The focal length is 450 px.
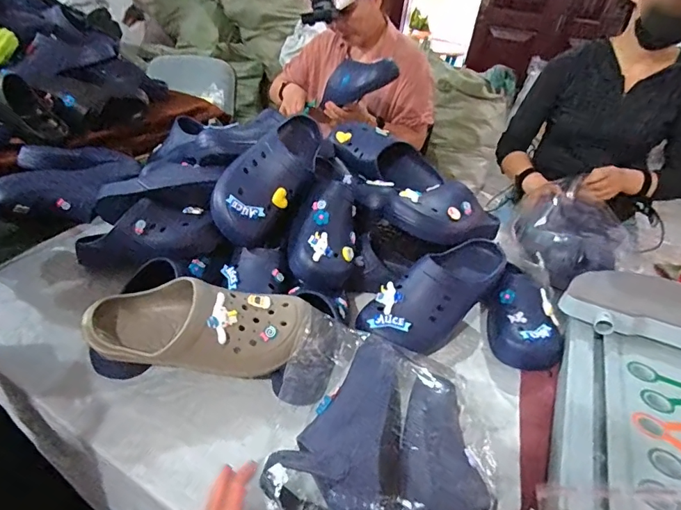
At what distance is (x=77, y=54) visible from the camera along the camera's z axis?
3.502 feet

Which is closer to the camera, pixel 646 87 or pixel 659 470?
pixel 659 470

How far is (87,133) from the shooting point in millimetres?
1038

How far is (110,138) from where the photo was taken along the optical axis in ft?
3.582

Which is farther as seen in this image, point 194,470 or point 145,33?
point 145,33

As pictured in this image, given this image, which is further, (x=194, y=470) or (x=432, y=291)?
(x=432, y=291)

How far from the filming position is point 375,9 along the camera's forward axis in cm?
138.1

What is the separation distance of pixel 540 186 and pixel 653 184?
304 mm

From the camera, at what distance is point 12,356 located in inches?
24.43

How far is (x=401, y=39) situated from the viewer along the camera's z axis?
1.391 metres

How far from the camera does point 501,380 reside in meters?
0.709

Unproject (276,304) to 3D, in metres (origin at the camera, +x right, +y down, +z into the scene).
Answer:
(-0.090, 0.069, 0.617)

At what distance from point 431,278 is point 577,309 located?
24.6 cm

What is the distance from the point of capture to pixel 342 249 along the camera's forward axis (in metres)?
0.752

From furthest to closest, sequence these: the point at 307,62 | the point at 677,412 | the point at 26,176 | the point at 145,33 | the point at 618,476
the point at 145,33 > the point at 307,62 > the point at 26,176 > the point at 677,412 > the point at 618,476

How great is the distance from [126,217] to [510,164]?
108.3 centimetres

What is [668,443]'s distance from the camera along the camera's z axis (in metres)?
0.566

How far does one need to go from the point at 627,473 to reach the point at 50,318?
31.50 inches

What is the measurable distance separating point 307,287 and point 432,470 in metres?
0.343

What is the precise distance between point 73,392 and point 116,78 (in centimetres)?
92.2

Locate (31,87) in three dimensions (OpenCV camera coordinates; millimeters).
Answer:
(-682, -369, 951)

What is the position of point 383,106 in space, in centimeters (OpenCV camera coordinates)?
(13.4, -47.1, 143.6)

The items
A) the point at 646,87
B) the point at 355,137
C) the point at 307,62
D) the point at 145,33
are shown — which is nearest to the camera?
the point at 355,137
